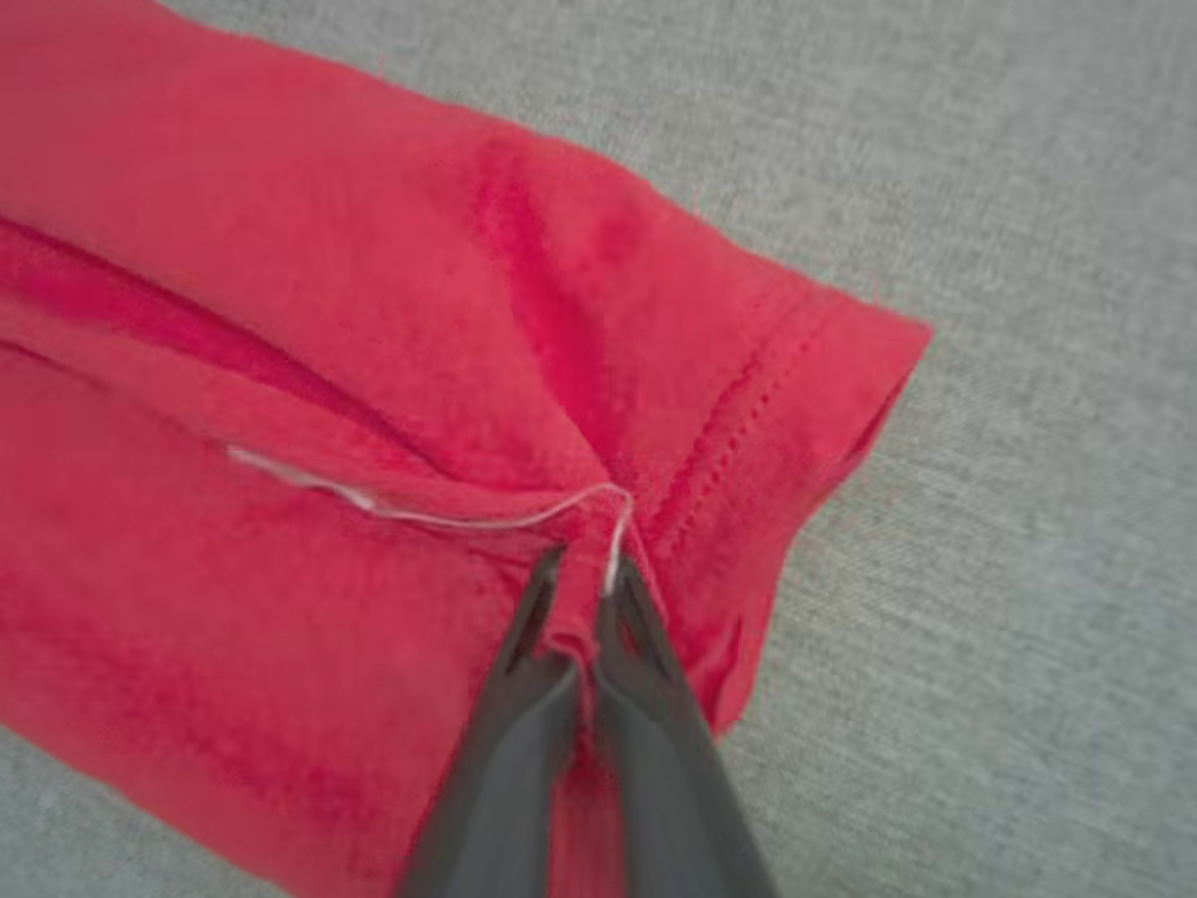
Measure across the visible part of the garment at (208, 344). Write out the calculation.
Physical span ≈ 13.9 cm
Opposite edges: (11, 727), (351, 69)
Span in the image = √((351 - 11)² + (727 - 69)²) = 741 px
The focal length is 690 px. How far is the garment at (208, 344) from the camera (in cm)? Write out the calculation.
Distance = focal length × physical span / span in the image = 690 × 13.9 / 741 = 12.9 cm
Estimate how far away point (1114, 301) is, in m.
0.113
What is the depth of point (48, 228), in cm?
12.9
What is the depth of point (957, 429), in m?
0.113
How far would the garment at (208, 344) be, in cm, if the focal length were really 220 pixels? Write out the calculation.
Distance = focal length × physical span / span in the image = 220 × 13.9 / 741 = 4.1 cm
